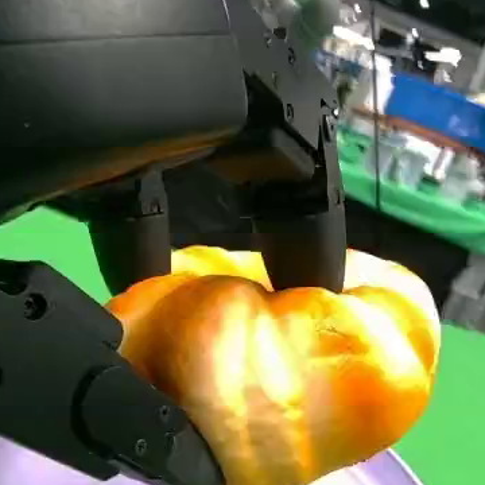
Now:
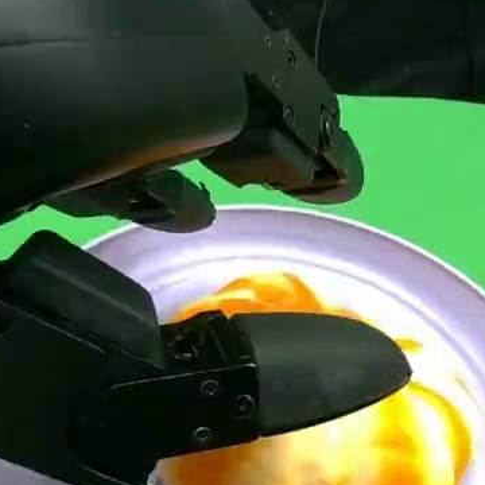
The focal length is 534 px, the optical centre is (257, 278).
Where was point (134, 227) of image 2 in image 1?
hidden
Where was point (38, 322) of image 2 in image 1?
on the gripper
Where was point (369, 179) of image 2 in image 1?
hidden
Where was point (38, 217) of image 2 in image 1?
hidden
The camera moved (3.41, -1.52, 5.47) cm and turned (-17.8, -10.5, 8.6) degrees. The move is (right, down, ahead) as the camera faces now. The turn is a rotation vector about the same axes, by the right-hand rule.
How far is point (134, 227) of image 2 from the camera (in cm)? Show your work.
Same point in image 1: hidden, so can't triangulate
Estimated depth ≈ 22.4 cm
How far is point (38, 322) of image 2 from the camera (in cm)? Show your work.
Same point in image 1: it moves with the camera, so can't triangulate
Estimated depth ≈ 8.1 cm
